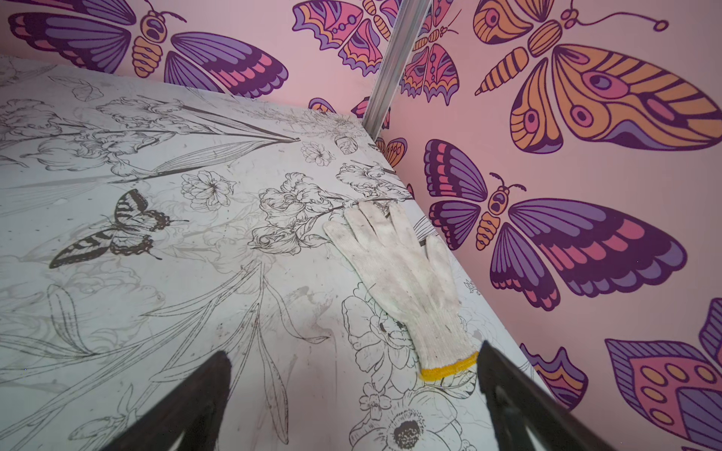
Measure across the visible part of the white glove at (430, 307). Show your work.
Real span ≈ 21.6 cm
Edge pixels: (360, 202), (469, 366)
Apparent span = sqrt((469 - 360)^2 + (366 - 202)^2) = 197 px
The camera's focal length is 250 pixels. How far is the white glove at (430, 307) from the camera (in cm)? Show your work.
Depth = focal length * real span / apparent span = 250 * 21.6 / 197 = 27.4 cm
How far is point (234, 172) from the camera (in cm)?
31.8
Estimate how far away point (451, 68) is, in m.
0.40
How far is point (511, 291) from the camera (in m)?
0.33
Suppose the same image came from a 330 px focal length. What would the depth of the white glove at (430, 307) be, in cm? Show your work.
Depth = focal length * real span / apparent span = 330 * 21.6 / 197 = 36.2 cm
